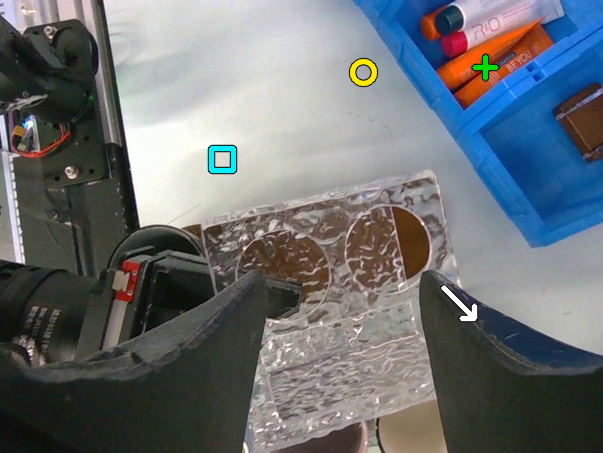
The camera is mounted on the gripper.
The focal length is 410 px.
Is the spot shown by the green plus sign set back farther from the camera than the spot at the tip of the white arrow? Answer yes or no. yes
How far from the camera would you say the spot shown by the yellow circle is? The picture puts the spot shown by the yellow circle at a depth of 48.9 cm.
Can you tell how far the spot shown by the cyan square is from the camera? The distance between the camera and the spot shown by the cyan square comes out to 49.2 cm.
